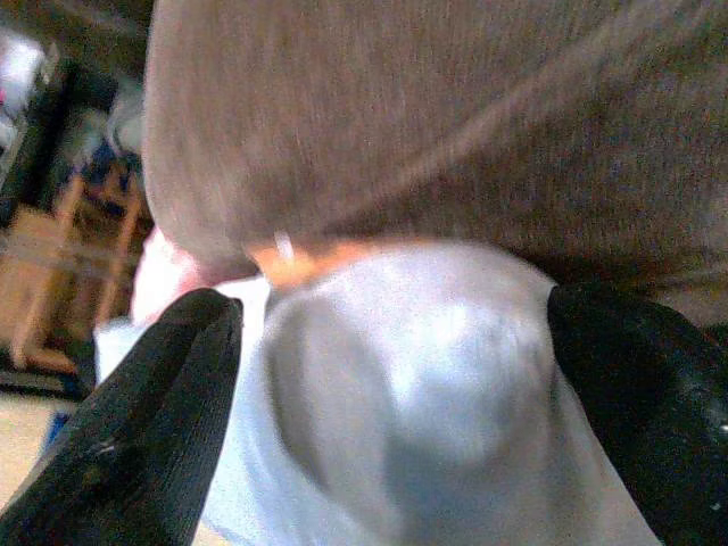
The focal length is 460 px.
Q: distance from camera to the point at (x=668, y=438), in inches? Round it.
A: It's 3 in away.
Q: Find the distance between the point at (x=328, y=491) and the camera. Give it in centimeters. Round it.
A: 9 cm from the camera.
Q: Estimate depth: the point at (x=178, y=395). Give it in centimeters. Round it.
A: 7 cm.
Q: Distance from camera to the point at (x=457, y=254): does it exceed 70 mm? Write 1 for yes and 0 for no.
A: 1
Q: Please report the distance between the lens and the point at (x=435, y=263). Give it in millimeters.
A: About 99 mm from the camera.
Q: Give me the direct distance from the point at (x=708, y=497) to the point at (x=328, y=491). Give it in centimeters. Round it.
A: 6 cm
